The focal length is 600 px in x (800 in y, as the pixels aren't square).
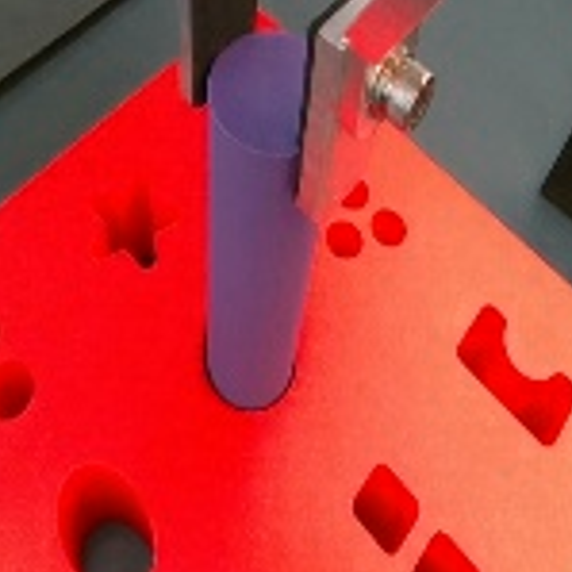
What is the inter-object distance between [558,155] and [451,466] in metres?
0.17

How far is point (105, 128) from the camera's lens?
26.1 centimetres

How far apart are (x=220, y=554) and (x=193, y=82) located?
0.372 feet

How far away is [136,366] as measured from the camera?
21.7 centimetres

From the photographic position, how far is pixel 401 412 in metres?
0.22

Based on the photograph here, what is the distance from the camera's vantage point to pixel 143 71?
343 millimetres

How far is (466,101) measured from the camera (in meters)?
0.37

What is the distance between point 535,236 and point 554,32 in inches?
5.29

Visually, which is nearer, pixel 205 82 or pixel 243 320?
pixel 205 82

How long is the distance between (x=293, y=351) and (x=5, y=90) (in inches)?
8.82

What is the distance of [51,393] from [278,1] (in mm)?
253

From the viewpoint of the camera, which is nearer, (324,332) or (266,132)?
(266,132)

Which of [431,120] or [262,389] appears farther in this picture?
[431,120]

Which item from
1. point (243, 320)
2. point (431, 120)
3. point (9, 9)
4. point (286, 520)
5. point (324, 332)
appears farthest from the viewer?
point (431, 120)

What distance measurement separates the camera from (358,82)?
11.3cm

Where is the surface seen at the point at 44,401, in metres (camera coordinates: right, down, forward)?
(-0.085, 0.031, 0.207)

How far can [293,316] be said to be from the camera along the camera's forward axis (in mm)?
186

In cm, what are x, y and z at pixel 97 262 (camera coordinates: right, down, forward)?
(-7.4, -0.7, 23.2)

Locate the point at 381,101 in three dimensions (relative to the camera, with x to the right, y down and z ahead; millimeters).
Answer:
(18, -27, 117)

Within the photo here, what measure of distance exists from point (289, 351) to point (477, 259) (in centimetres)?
9.9

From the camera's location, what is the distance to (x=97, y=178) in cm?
24.9

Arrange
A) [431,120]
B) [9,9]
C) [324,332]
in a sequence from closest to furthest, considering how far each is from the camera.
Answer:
1. [324,332]
2. [9,9]
3. [431,120]

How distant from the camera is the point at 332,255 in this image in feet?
0.81
